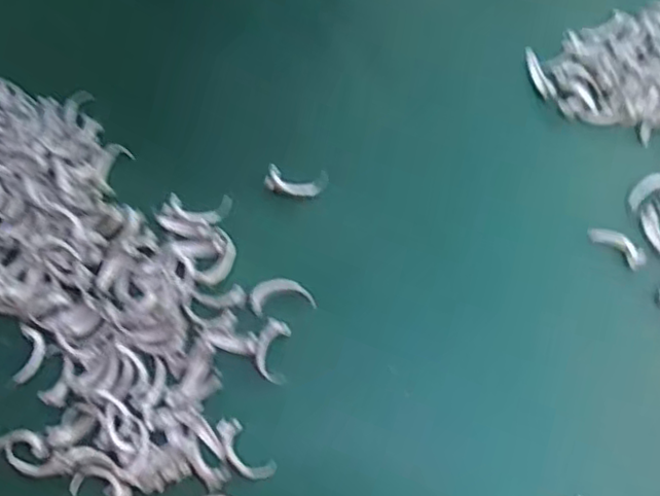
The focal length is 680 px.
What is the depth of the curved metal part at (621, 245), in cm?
25.5
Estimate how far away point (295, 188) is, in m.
0.264
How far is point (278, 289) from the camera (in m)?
0.249
